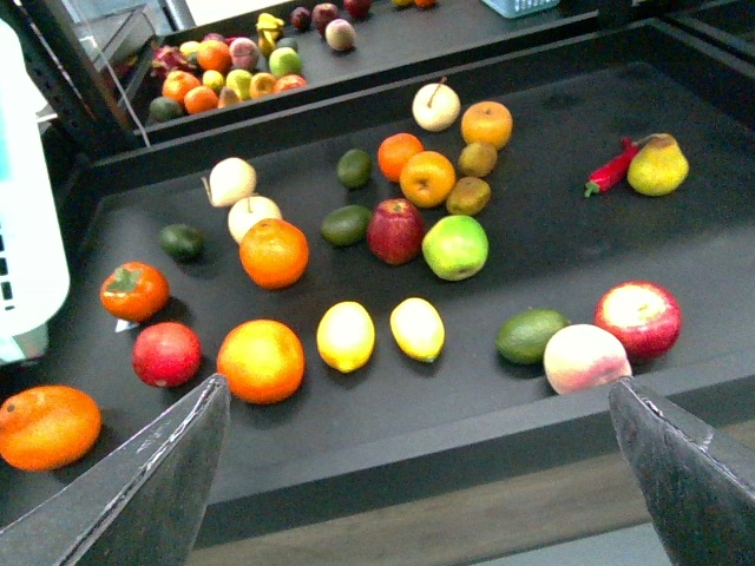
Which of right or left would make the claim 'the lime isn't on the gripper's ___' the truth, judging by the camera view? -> left
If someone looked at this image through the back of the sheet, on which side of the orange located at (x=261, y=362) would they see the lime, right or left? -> left
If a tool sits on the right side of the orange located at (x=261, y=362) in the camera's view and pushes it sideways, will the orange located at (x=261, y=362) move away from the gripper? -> yes
